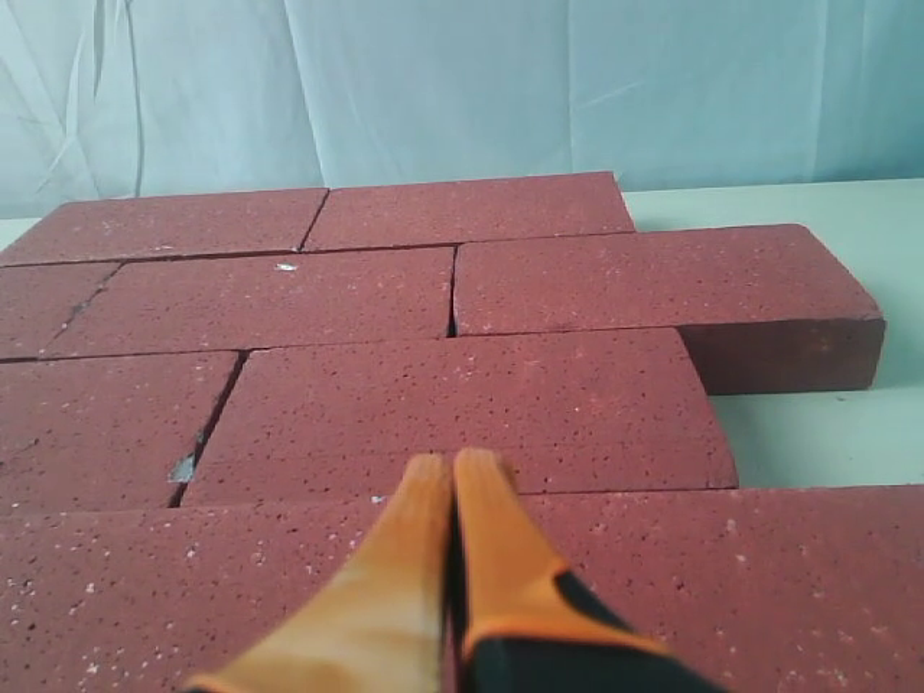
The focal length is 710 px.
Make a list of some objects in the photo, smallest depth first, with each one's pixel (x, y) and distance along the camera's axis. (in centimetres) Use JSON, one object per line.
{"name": "red brick", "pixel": [758, 591], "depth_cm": 25.2}
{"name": "red brick", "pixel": [137, 602], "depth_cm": 26.6}
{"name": "red brick", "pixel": [598, 410], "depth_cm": 33.9}
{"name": "red brick", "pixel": [106, 433], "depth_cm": 35.3}
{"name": "red brick", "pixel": [755, 309], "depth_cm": 40.1}
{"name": "red brick", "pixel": [277, 301], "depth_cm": 45.3}
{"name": "red brick", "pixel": [38, 302], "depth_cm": 47.6}
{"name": "red brick", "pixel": [575, 204], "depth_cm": 54.3}
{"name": "red brick", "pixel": [238, 223], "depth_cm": 55.9}

